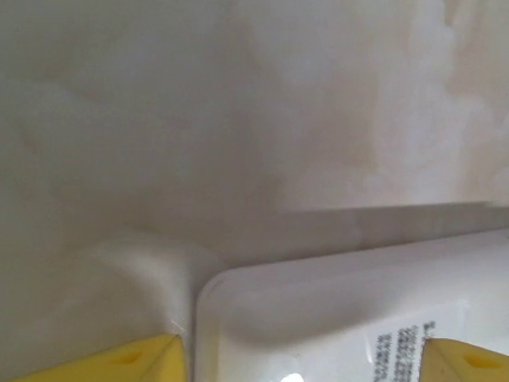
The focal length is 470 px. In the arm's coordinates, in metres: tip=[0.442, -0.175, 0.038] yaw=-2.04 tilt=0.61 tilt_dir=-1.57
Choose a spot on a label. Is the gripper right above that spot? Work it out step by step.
Label: pixel (398, 380)
Where the gripper would land: (295, 351)
Error right in the picture ≈ 0.028 m
Error up in the picture ≈ -0.015 m
Picture right, in the arm's axes = (cos(yaw), sin(yaw)) = (cos(-2.04), sin(-2.04)) = (-0.452, -0.892)
Picture up, in the arm's axes = (-sin(yaw), cos(yaw)) = (0.892, -0.452)
Move = error right × picture right + error up × picture up = 0.028 × (-0.452, -0.892) + (-0.015) × (0.892, -0.452) = (-0.026, -0.018) m
Target = tip + move = (0.442, -0.175) + (-0.026, -0.018) = (0.416, -0.193) m
Length of the move = √((-0.026)² + (-0.018)²) = 0.032 m
Lined up (within 0.02 m)? 0.032 ≥ 0.02, so no
